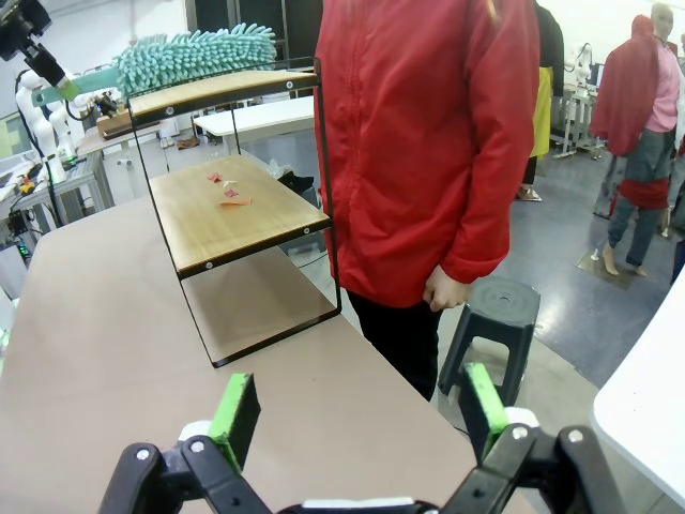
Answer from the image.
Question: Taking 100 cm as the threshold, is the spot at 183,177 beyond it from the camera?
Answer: Nope.

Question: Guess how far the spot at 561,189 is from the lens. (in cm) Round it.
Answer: 287

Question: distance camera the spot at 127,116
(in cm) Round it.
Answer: 206

